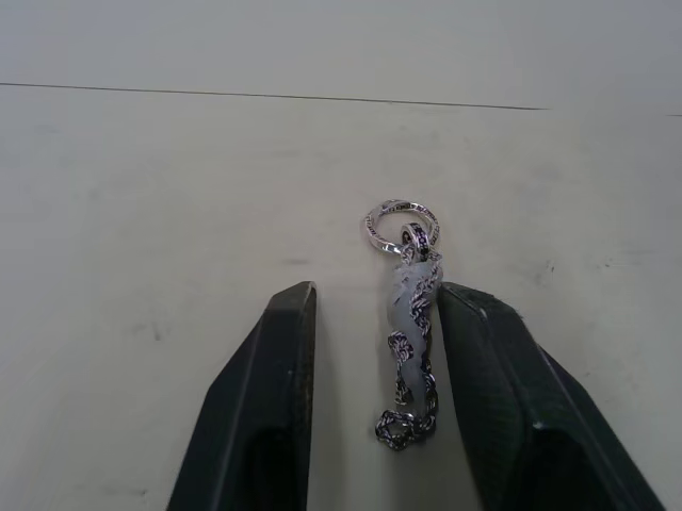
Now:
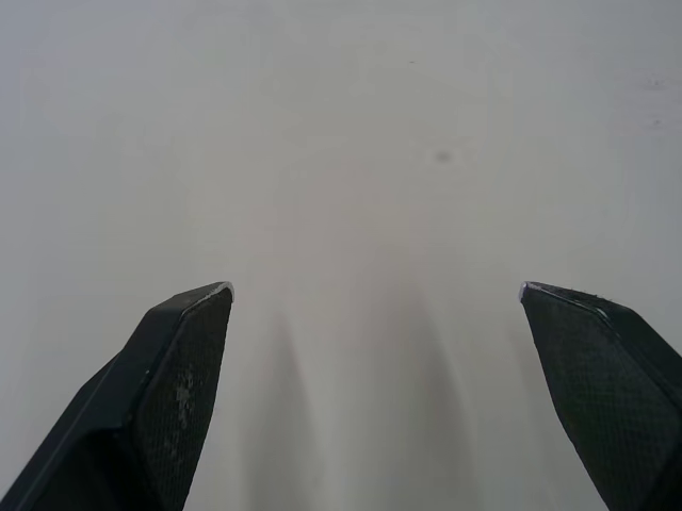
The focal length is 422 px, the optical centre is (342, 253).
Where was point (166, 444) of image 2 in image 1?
on the gripper
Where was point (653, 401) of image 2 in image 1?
on the gripper
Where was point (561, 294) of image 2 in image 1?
on the gripper
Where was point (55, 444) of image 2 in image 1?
on the gripper
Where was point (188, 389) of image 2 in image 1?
on the gripper
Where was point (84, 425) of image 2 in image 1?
on the gripper
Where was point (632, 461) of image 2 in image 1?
on the gripper
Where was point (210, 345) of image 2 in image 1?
on the gripper
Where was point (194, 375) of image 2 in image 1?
on the gripper
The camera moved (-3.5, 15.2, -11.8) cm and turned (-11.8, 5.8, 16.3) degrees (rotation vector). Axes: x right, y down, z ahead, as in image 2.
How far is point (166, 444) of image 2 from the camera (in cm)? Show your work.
Same point in image 1: it moves with the camera, so can't triangulate
Depth by eye ≈ 6.2 cm
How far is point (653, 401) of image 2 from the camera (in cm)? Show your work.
Same point in image 1: it moves with the camera, so can't triangulate
Depth by eye ≈ 5.9 cm
